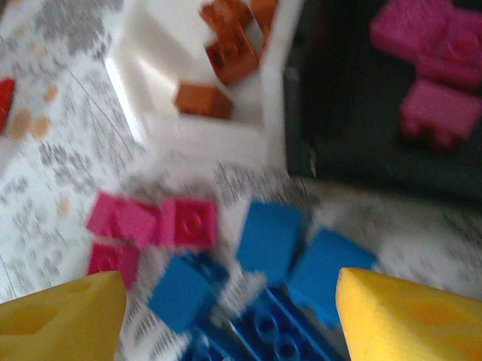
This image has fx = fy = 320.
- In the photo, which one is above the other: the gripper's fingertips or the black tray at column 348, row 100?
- The black tray at column 348, row 100 appears above the gripper's fingertips in the photo.
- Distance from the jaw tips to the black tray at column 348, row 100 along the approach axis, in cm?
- Estimated 13.5 centimetres.
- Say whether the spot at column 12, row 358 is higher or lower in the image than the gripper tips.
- In the image, the spot at column 12, row 358 appears lower than the gripper tips.
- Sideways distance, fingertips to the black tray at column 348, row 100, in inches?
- It's 3.1 inches to the right.
